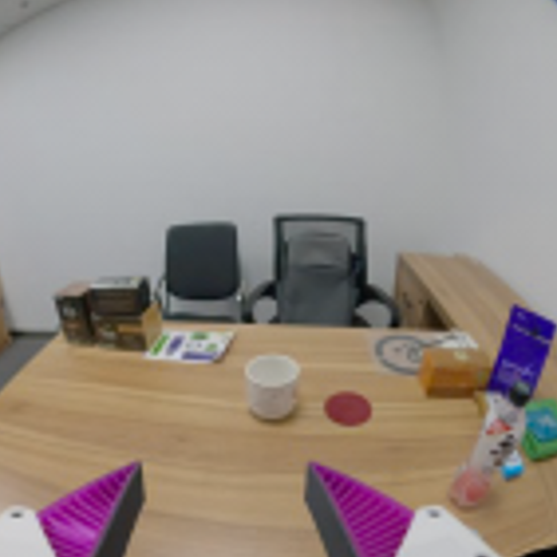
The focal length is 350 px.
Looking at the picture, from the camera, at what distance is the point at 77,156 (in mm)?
1755

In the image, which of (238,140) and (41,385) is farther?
(238,140)

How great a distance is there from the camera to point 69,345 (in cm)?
79.3

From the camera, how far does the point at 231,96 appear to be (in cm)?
166.1

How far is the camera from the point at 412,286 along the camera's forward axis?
136.2 cm

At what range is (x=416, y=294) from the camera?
1299mm

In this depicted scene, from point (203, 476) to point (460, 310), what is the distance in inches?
36.14

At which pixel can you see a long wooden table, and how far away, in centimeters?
[179,452], 48.6 centimeters

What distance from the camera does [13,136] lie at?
1679 mm

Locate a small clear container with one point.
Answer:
[487,483]

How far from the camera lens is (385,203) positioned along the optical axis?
181.7cm

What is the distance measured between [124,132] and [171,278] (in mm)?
915

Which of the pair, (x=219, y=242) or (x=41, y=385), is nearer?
(x=41, y=385)

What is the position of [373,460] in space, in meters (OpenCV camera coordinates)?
(0.160, 0.275, 0.477)

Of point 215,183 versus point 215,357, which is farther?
point 215,183

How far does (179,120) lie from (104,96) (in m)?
0.510

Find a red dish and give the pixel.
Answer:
[349,404]

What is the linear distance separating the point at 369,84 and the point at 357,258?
3.267 feet

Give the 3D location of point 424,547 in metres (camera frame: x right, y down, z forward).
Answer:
(0.047, 0.073, 0.070)

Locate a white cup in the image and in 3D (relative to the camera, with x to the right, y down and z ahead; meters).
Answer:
(274, 389), at (-0.004, 0.172, 0.523)

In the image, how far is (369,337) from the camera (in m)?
0.835
